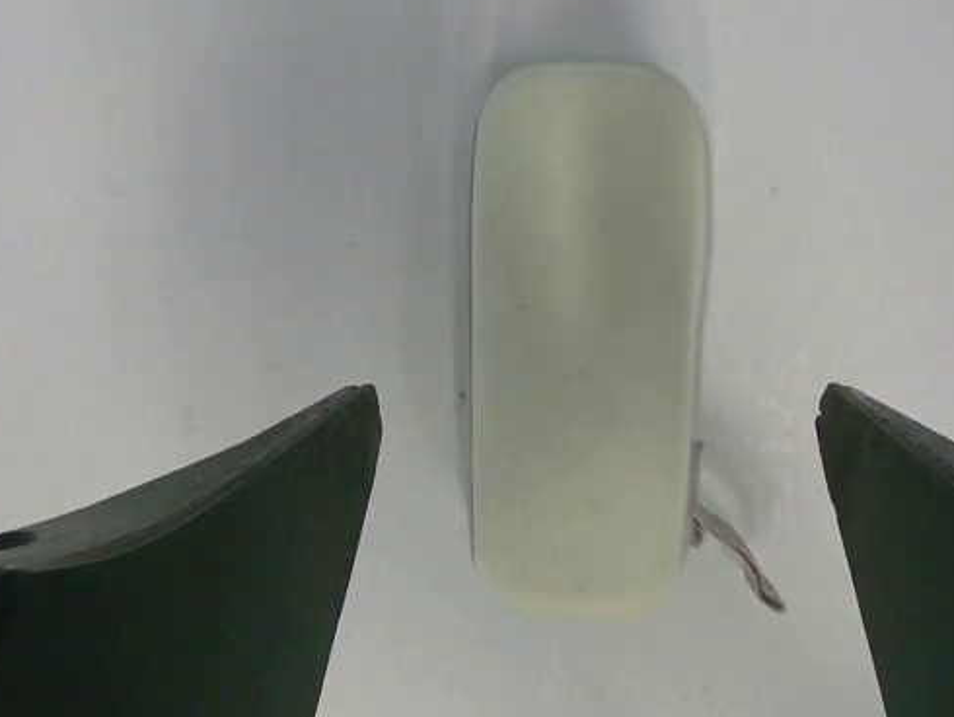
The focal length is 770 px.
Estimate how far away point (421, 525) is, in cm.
28.9
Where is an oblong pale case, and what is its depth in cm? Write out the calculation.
Location: (590, 147)
Endpoints: (589, 63), (589, 612)
Size in the image = 612 - 63 = 549 px
Real size ≈ 17.7 cm
Distance = focal length × real size / size in the image = 770 × 17.7 / 549 = 24.8 cm
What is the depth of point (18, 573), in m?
0.06
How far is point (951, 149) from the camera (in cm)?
27.7
